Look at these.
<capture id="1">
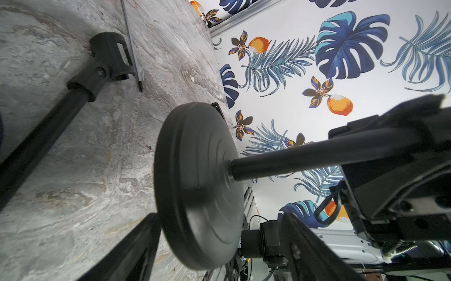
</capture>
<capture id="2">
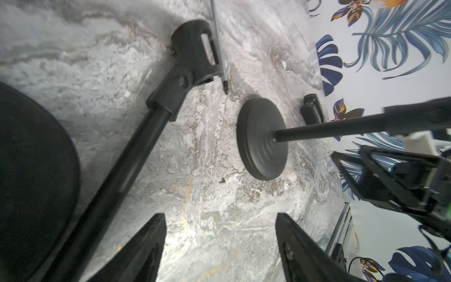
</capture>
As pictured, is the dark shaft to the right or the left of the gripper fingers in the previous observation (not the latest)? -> right
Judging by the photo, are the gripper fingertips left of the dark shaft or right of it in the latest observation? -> right
